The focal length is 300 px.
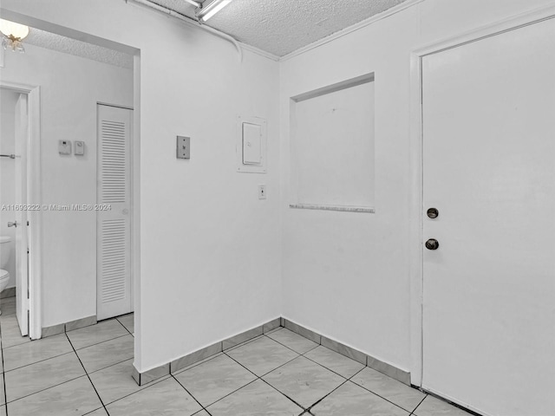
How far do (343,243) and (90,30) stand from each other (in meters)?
2.02

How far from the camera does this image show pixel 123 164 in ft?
9.70

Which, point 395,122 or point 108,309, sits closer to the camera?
point 395,122

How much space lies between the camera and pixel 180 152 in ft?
6.70

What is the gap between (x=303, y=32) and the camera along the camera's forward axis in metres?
2.21

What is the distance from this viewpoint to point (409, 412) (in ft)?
5.38

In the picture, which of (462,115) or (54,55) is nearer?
(462,115)

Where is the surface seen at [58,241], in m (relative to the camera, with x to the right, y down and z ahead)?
(-1.87, 0.28, 2.60)

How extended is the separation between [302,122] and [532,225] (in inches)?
68.1

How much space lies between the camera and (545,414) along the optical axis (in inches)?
55.8

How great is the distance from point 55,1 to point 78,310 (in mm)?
2369

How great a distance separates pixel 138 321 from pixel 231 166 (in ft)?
4.07

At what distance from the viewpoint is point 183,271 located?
2084 mm

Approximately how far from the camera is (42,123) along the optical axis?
2.49 m

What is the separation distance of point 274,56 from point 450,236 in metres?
1.99

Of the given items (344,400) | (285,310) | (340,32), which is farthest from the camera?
(285,310)

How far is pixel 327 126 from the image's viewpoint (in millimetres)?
2408

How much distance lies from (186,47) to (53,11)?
742mm

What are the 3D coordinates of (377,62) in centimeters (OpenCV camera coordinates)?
(66, -95, 200)

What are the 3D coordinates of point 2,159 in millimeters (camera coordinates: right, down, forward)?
(-3209, -571, 3545)

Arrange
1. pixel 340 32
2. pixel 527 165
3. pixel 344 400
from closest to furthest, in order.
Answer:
pixel 527 165, pixel 344 400, pixel 340 32

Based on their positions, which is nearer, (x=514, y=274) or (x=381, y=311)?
(x=514, y=274)

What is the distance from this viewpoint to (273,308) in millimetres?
2691
